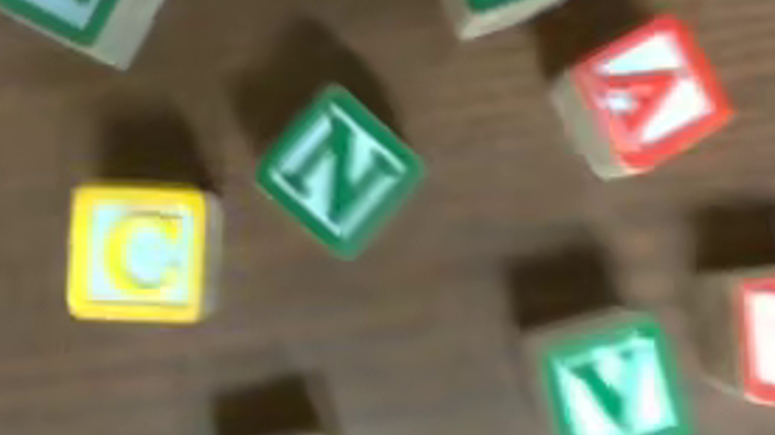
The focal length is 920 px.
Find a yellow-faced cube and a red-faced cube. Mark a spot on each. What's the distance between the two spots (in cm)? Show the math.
Yellow-faced cube: pixel (144, 225), depth ≈ 20.7 cm
Red-faced cube: pixel (638, 99), depth ≈ 21.8 cm
Offset across the image ≈ 11.8 cm
Depth offset = 21.8 - 20.7 = 1.1 cm
Total distance = √(offset across the image² + depth offset²) = √(11.8² + 1.1²) = 11.9 cm
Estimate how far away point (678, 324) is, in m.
0.249
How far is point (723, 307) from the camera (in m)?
0.230
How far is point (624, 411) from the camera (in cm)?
21.6
